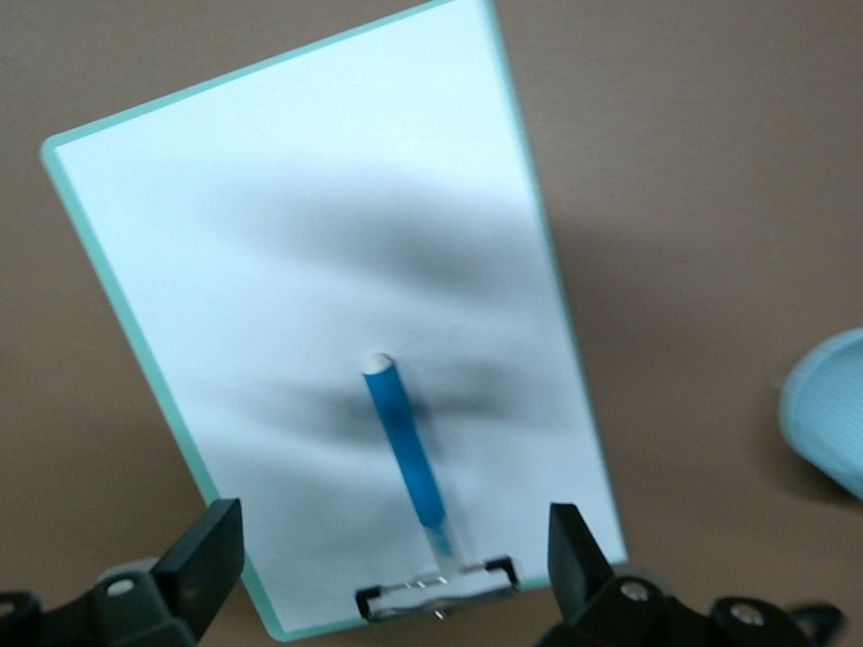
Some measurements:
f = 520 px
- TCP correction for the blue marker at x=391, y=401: 1.0 cm left / 1.0 cm up
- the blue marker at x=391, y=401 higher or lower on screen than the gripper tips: higher
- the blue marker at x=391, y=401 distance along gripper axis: 10.2 cm
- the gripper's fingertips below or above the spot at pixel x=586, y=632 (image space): above
